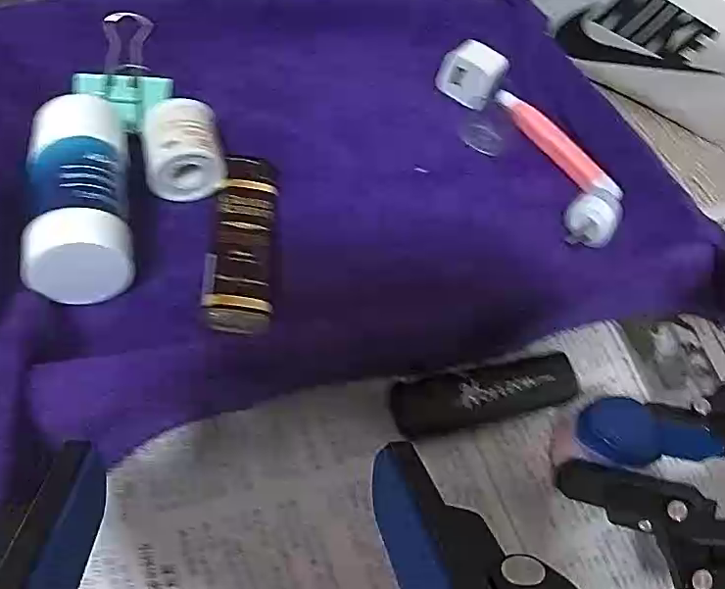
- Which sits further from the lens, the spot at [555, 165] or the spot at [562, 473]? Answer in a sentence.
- Of the spot at [562, 473] and the spot at [555, 165], the one with the larger depth is the spot at [555, 165].
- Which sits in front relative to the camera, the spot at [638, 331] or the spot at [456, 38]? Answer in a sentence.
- For the spot at [638, 331] versus the spot at [456, 38], closer to the camera is the spot at [638, 331].
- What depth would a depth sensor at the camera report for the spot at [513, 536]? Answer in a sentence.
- Along the camera's viewing axis, the spot at [513, 536] is 19.6 cm out.
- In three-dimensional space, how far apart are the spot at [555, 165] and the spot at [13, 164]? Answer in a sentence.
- Measured point to point, the spot at [555, 165] and the spot at [13, 164] are 27.2 cm apart.
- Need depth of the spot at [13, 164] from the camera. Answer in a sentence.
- In camera coordinates, the spot at [13, 164] has a depth of 19.8 cm.
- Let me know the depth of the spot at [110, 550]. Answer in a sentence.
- The spot at [110, 550] appears at a camera distance of 15.5 cm.
